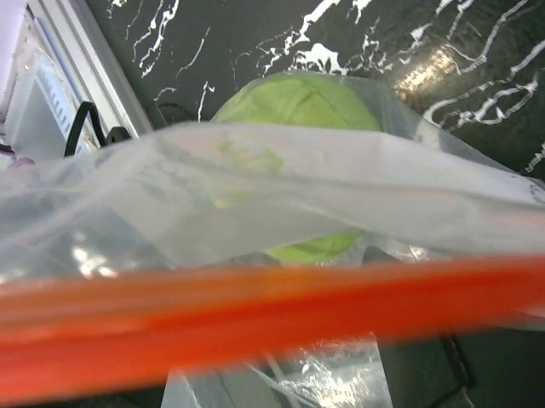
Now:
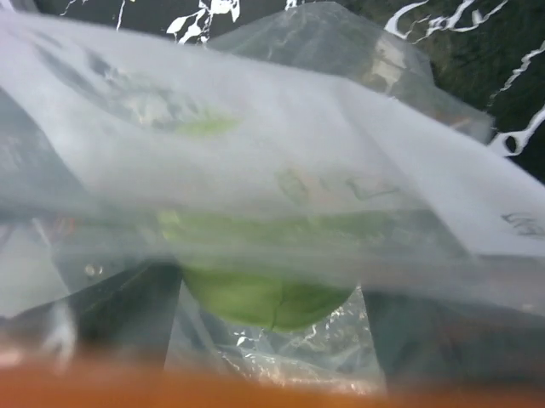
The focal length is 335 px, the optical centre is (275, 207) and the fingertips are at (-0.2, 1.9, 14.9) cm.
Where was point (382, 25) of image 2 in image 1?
[421, 115]
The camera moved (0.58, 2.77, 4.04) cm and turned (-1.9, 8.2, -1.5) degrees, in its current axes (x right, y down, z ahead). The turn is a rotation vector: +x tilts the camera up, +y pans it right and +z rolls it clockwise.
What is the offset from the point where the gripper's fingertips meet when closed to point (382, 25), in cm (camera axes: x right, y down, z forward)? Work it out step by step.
In image 1: (421, 115)
Lens distortion: small
With the camera's turn undone = (421, 115) rotated by (1.9, -8.2, 1.5) degrees = (370, 111)
Disparity in y = 111 - 25 = 86 px
Pixels from centre = 111 - 207 = -96 px
Depth = (focal length * move down - pixels from centre * move ahead) / disparity = (335 * 2.77 - (-96) * 4.04) / 86 = (927.95 - (-387.84)) / 86 = 1315.79 / 86 = 15.3 cm
Right of the camera = (x - centre x) * depth / focal length = (382 - 275) * 15.3 / 335 = 4.9 cm
Down from the camera = (y - centre y) * depth / focal length = (25 - 207) * 15.3 / 335 = -8.3 cm
From the fingertips = (right, down, depth) - fingertips = (4.9, -8.3, 15.3) - (-0.2, 1.9, 14.9) = (5.1, -10.2, 0.4) cm
Would the fingertips close on that exact spot? no
